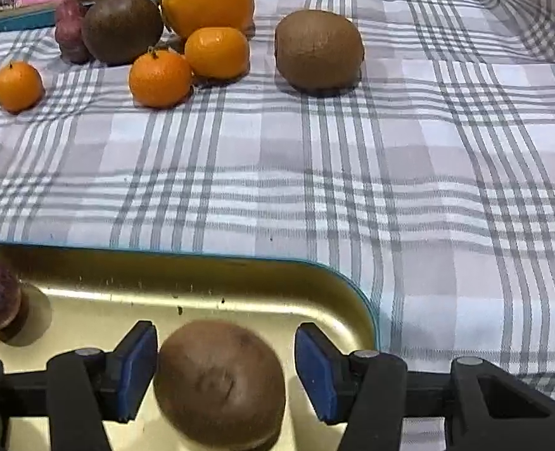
Which lies at the greater depth: the point at (101, 384) or the point at (500, 270)?
point at (500, 270)

How far does the point at (483, 319) lie from the point of view of this shot? Measure in inches.
8.2

how far away is the point at (286, 18) from the camera in this shot
Measure in inches.
11.6

Give me the direct distance from the point at (360, 162) to the point at (101, 384). Measure in inches.
8.1

